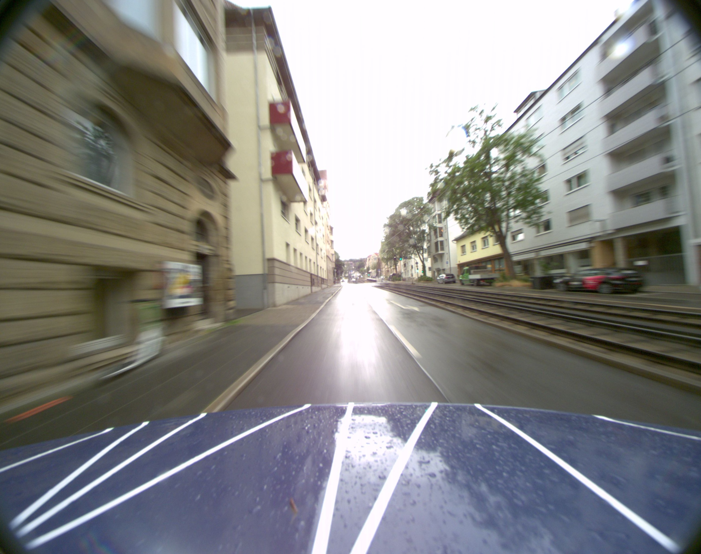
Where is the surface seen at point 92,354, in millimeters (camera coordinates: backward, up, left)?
(-4481, -1362, 4714)

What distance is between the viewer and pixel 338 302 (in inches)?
662

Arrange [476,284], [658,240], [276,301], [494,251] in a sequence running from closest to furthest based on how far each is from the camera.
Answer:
1. [276,301]
2. [658,240]
3. [476,284]
4. [494,251]

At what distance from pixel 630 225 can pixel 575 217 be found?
14.2 feet

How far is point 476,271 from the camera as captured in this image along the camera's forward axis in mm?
28184

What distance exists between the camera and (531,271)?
2646 centimetres

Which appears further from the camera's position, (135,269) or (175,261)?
(175,261)

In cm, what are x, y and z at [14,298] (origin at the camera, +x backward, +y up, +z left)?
(-311, -23, 425)

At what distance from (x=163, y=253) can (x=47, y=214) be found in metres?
2.21

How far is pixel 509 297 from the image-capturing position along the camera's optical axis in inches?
580

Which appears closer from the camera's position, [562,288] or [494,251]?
[562,288]

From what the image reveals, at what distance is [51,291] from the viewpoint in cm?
349

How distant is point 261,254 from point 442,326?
32.4 ft

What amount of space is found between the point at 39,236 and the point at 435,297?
1824 cm

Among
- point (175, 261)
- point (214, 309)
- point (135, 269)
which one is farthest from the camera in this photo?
point (214, 309)

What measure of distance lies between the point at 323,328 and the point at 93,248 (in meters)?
5.73

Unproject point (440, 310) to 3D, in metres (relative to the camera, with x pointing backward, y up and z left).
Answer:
(-11.15, -1.37, -4.02)

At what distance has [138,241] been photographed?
500cm

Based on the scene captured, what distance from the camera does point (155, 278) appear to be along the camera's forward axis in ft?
17.1

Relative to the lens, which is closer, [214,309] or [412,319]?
[214,309]

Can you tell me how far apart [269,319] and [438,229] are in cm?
4553

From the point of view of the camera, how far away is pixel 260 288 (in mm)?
13336

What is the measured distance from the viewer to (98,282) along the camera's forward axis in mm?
4676
